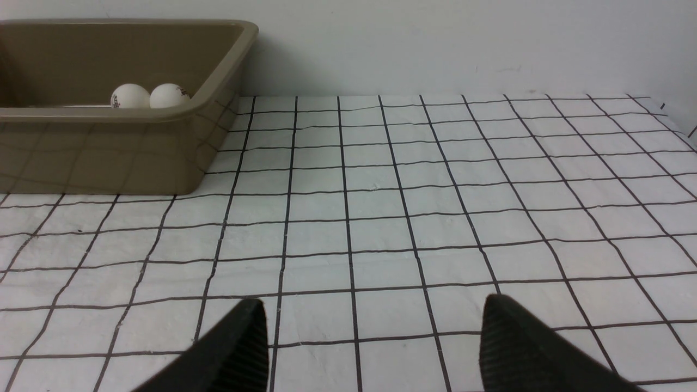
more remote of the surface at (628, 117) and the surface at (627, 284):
The surface at (628, 117)
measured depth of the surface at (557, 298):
326 mm
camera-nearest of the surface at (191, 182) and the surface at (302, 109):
The surface at (191, 182)
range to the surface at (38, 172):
406 mm
